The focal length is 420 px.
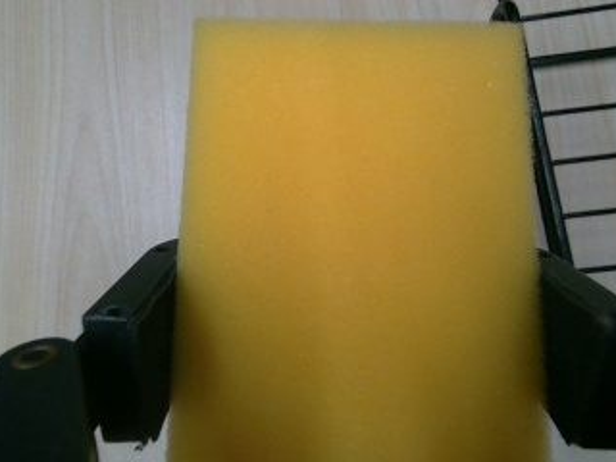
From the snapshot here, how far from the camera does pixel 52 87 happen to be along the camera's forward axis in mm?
186

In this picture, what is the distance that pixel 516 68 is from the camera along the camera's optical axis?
0.071 meters

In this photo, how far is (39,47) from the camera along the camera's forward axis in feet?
0.623

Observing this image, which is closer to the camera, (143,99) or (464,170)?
(464,170)

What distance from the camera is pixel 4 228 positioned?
177mm

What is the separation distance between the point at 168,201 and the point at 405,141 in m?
0.130

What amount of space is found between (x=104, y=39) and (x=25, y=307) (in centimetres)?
12.3

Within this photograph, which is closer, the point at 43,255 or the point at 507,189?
the point at 507,189

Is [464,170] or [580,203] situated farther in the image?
[580,203]

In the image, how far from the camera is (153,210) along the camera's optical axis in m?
0.175

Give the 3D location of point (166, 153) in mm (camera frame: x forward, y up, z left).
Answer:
(179, 34, 61)

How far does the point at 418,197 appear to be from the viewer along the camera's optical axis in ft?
0.224

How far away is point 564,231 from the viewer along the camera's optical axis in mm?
124

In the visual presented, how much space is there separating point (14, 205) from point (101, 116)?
0.053 m

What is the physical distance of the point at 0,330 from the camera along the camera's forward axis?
0.558ft

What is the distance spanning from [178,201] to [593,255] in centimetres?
16.8

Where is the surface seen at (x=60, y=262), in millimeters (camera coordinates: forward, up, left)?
(173, -13, 104)

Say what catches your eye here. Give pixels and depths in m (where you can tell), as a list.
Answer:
- sponge (359, 251)
- rack (607, 174): 0.167 m
